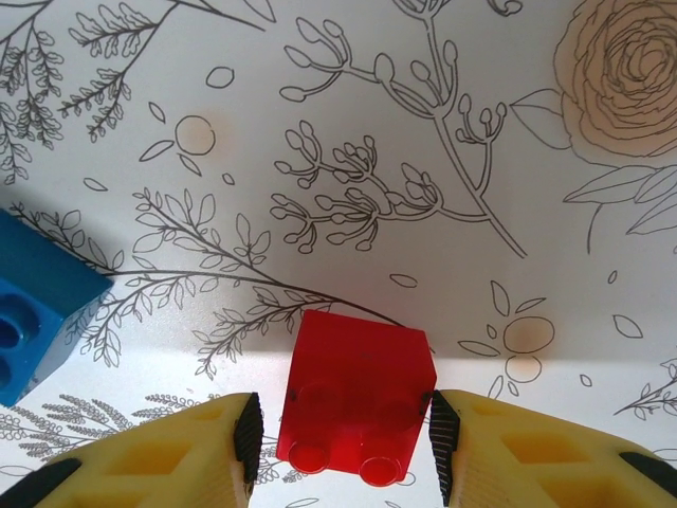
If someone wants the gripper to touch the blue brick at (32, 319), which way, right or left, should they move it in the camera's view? left
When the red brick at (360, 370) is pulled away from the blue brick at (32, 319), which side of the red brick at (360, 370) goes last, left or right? left
